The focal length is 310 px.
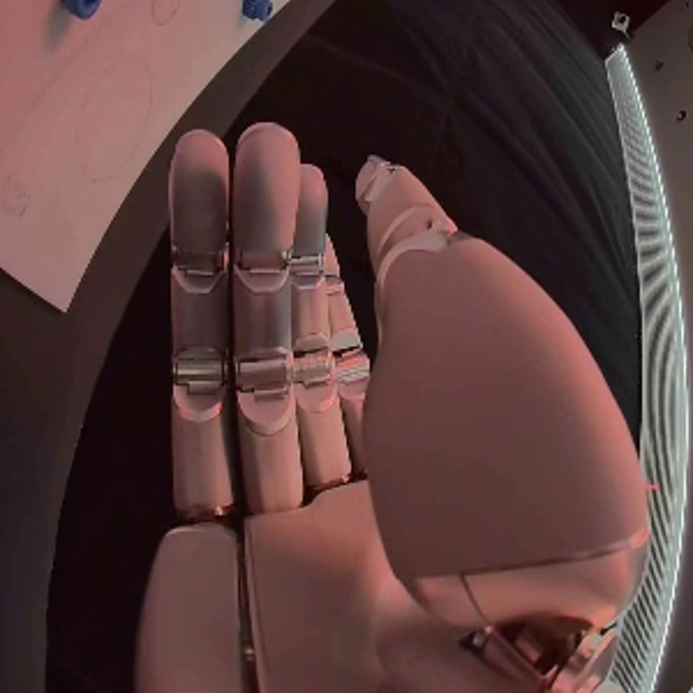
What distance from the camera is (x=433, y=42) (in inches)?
29.81

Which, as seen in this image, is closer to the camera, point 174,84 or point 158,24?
point 158,24

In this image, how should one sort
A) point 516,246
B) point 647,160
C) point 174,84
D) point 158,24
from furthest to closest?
1. point 647,160
2. point 516,246
3. point 174,84
4. point 158,24

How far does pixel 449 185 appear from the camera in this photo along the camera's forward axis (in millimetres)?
674

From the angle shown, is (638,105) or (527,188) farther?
(638,105)

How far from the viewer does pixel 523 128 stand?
2.791ft

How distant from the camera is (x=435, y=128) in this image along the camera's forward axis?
0.686 metres

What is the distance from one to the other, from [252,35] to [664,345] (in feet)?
5.313

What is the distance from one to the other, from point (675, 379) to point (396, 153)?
4.612ft

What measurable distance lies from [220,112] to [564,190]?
1.135 m

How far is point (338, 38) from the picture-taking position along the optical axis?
61.2 centimetres

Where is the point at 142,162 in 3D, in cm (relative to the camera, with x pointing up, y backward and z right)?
(9.8, -18.4, -15.1)

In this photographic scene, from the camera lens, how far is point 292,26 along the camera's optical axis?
1.022ft

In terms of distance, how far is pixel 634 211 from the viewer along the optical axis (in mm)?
1121

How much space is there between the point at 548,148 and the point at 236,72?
113.2 cm

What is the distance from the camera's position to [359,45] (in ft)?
2.085

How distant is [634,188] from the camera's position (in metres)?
1.159

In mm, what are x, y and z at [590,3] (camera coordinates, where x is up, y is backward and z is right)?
(2494, -1492, 2139)

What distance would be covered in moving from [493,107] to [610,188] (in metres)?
0.853

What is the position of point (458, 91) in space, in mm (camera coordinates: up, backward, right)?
(612, -753, 320)

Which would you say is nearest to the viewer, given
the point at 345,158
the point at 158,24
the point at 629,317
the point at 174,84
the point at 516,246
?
the point at 158,24

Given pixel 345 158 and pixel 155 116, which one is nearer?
pixel 155 116

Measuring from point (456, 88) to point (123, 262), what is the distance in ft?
3.016
